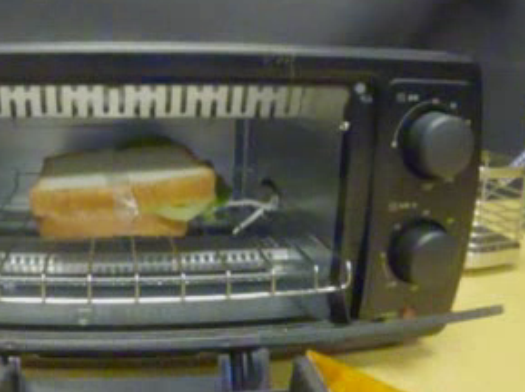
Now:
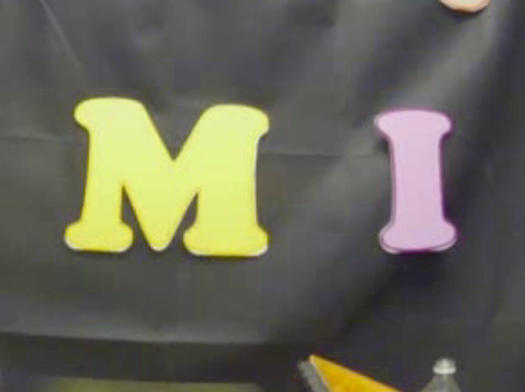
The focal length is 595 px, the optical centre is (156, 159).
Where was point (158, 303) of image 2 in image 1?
[177, 14]
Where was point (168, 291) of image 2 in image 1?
[187, 0]
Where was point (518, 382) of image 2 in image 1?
out of view
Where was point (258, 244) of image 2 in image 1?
out of view
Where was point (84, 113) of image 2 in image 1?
out of view
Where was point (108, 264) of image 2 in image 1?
out of view
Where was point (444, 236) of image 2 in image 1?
out of view
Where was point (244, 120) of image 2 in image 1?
out of view
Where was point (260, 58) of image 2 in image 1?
out of view
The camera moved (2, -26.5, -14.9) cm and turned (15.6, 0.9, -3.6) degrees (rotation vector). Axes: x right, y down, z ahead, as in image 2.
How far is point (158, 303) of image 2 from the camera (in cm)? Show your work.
In image 1: (177, 14)
Lens distortion: too large to triangulate
Estimated depth ≈ 93.1 cm
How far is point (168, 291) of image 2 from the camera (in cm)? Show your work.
In image 1: (187, 0)
Lens distortion: too large to triangulate
Estimated depth ≈ 93.8 cm
